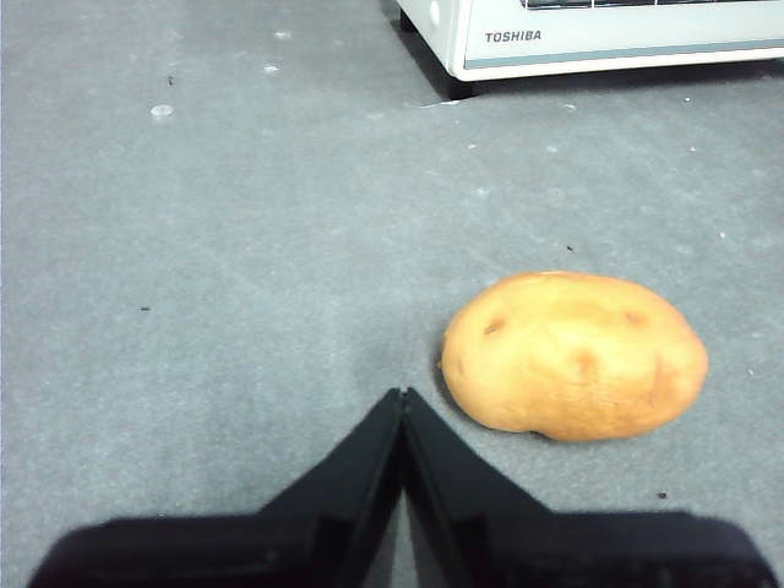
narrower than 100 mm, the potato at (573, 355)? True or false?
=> true
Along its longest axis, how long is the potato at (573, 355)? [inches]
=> 3.7 in
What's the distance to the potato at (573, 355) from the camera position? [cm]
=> 18.8 cm
